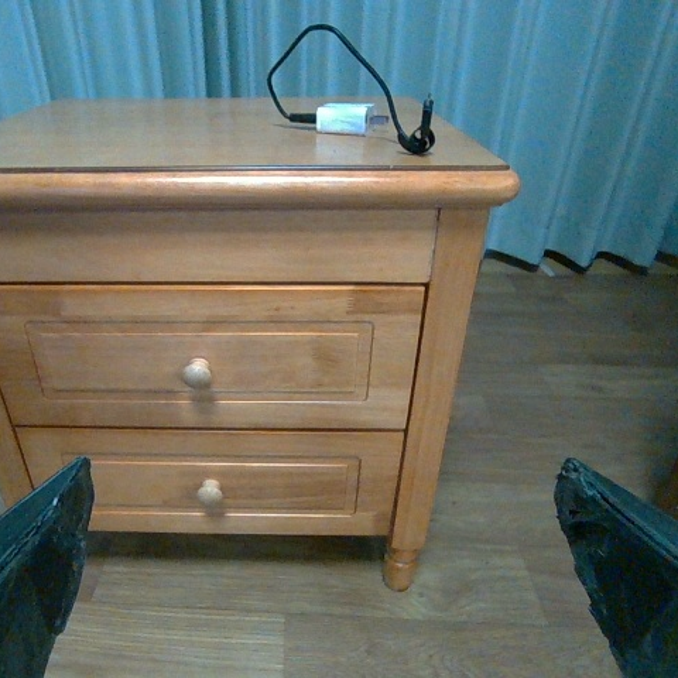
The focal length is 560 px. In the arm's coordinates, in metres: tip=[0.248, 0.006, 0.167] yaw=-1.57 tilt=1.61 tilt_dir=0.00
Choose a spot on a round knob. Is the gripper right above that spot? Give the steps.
Round knob: at (198, 372)
Spot straight below the gripper: below the image
Error right in the image: about -0.071 m
Error up in the image: about 0.327 m
Image right, in the arm's axes = (cos(yaw), sin(yaw)) = (cos(-1.57), sin(-1.57)) = (0.001, -1.000)
Image up, in the arm's axes = (-sin(yaw), cos(yaw)) = (1.000, 0.001)
Move = error right * image right + error up * image up = -0.071 * (0.001, -1.000) + 0.327 * (1.000, 0.001) = (0.327, 0.071) m
Target = tip + move = (0.248, 0.006) + (0.327, 0.071) = (0.575, 0.077) m
Length of the move = sqrt(0.327^2 + 0.071^2) = 0.335 m
Lined up (within 0.02 m)? 0.335 >= 0.02, so no
